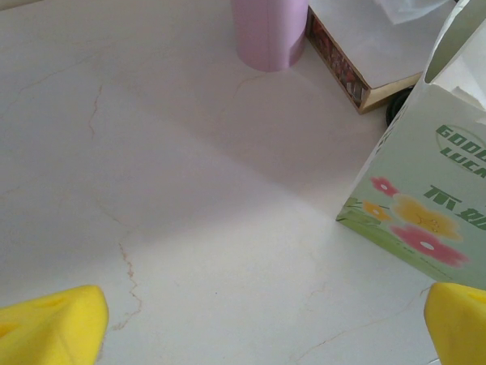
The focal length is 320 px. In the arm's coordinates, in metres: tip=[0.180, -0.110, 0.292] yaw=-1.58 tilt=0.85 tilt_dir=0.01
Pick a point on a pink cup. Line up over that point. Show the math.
Pink cup: at (270, 15)
Spot straight below the gripper: (269, 313)
Offset right in the image ≈ 0.007 m
Offset up in the image ≈ 0.330 m
Image right, in the arm's axes = (cos(yaw), sin(yaw)) = (cos(-1.58), sin(-1.58)) = (-0.009, -1.000)
Image up, in the arm's axes = (-sin(yaw), cos(yaw)) = (1.000, -0.009)
Move = offset right · image right + offset up · image up = 0.007 · (-0.009, -1.000) + 0.330 · (1.000, -0.009) = (0.330, -0.010) m
Target = tip + move = (0.180, -0.110) + (0.330, -0.010) = (0.510, -0.120) m
Length of the move = √(0.330² + (-0.010)²) = 0.330 m
Lined up already (within 0.02 m)? 0.330 ≥ 0.02, so no
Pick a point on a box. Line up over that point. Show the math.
Box: at (375, 57)
Spot straight below the gripper: (269, 313)
Offset right in the image ≈ 0.150 m
Offset up in the image ≈ 0.323 m
Image right, in the arm's axes = (cos(yaw), sin(yaw)) = (cos(-1.58), sin(-1.58)) = (-0.009, -1.000)
Image up, in the arm's axes = (-sin(yaw), cos(yaw)) = (1.000, -0.009)
Move = offset right · image right + offset up · image up = 0.150 · (-0.009, -1.000) + 0.323 · (1.000, -0.009) = (0.322, -0.153) m
Target = tip + move = (0.180, -0.110) + (0.322, -0.153) = (0.502, -0.263) m
Length of the move = √(0.322² + (-0.153)²) = 0.357 m
Lined up already (within 0.02 m)? 0.357 ≥ 0.02, so no
